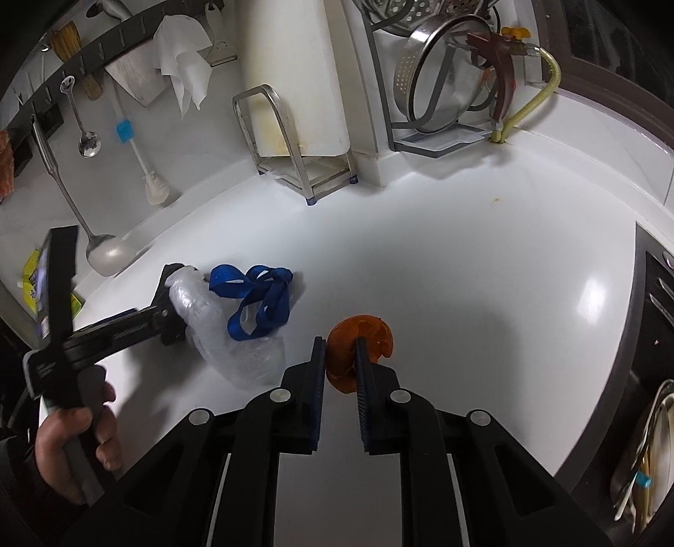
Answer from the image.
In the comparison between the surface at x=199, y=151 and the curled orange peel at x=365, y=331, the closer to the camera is the curled orange peel at x=365, y=331.
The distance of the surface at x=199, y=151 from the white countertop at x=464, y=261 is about 46.5cm.
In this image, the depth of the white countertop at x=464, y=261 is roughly 20.9cm.
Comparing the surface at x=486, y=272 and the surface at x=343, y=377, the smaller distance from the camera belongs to the surface at x=343, y=377.
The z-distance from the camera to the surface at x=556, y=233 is 20.4cm.
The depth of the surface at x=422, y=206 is 27.3cm.
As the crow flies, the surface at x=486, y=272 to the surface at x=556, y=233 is 12.1cm.
